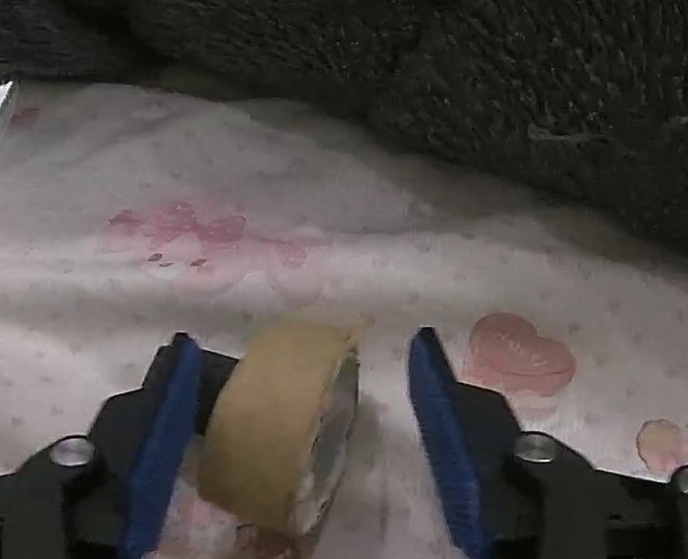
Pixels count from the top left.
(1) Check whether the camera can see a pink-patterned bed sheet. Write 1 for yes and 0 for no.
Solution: 1
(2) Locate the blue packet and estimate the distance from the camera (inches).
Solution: The camera can't see the blue packet from here.
